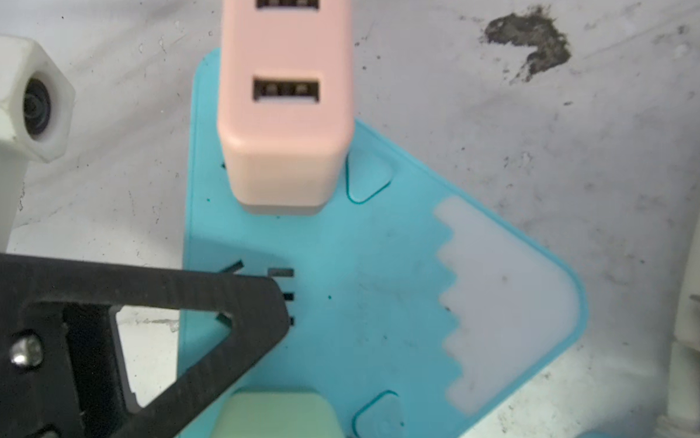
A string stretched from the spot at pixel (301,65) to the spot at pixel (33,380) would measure 8.6 cm.
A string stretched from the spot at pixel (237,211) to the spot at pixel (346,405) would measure 5.7 cm.
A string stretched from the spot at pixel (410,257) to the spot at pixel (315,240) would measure 2.6 cm.
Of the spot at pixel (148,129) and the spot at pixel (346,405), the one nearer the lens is the spot at pixel (346,405).
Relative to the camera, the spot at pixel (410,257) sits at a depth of 11.3 cm.
